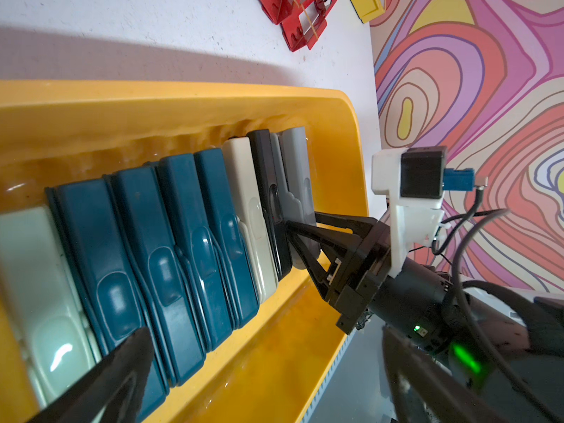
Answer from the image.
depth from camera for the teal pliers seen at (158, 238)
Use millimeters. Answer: Depth: 141mm.
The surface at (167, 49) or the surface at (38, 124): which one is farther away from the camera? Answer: The surface at (167, 49) is the farther one.
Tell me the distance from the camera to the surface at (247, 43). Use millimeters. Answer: 246mm.
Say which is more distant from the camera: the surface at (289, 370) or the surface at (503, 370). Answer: That's the surface at (289, 370).
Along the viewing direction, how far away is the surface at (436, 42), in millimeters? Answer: Around 540mm.
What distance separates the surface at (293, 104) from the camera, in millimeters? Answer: It's roughly 215mm from the lens.
